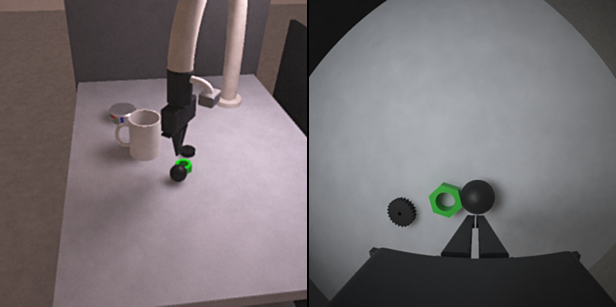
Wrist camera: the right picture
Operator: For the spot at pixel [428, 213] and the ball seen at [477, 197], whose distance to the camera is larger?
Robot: the spot at pixel [428, 213]
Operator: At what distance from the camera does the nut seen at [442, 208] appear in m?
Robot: 0.218 m
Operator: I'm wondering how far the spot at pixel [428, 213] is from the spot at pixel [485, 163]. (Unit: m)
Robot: 0.105 m
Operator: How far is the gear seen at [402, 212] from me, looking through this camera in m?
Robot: 0.220 m
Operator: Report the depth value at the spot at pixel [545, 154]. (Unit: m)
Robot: 0.217 m
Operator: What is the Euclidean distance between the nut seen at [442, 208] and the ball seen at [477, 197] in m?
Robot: 0.060 m
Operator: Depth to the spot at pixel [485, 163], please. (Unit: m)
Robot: 0.224 m
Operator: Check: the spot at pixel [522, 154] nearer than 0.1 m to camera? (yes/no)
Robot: no
